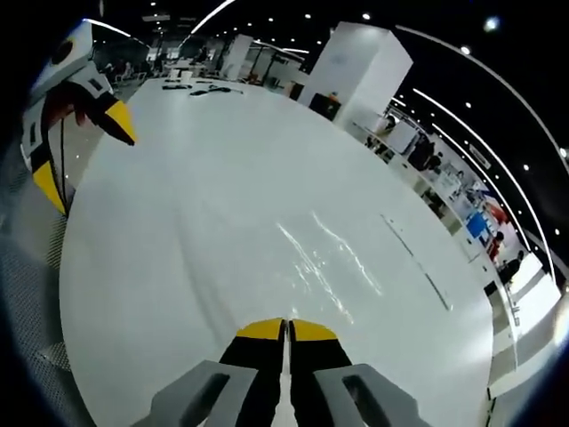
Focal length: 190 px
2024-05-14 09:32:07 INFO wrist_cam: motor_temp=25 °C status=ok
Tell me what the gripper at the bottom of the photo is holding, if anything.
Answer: Nothing
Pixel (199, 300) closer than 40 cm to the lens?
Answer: yes
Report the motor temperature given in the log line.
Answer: The motor temperature is 25 °C.
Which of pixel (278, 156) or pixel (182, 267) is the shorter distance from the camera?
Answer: pixel (182, 267)
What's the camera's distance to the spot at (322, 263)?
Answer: ~23.8 cm
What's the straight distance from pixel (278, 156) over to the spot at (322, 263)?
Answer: ~27.4 cm
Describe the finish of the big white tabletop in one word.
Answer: Glossy
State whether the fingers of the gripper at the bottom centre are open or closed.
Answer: The gripper's fingers are closed, or very nearly so.
